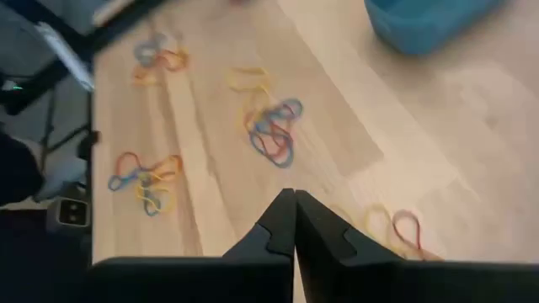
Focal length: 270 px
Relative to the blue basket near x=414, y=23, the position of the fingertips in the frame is lower.
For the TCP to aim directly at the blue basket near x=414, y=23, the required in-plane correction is 13cm to the right and 8cm up.
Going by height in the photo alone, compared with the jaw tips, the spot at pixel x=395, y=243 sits lower.
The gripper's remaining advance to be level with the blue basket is 19cm.
